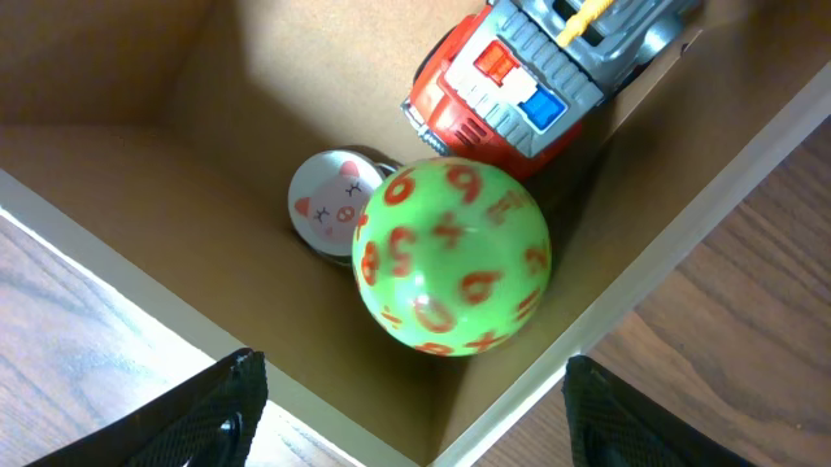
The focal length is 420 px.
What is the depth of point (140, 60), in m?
0.17
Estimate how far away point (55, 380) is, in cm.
25.7
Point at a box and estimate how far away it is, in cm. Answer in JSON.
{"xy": [174, 99], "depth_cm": 20.2}
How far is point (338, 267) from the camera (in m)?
0.21
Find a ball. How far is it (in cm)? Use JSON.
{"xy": [451, 245], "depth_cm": 11.7}
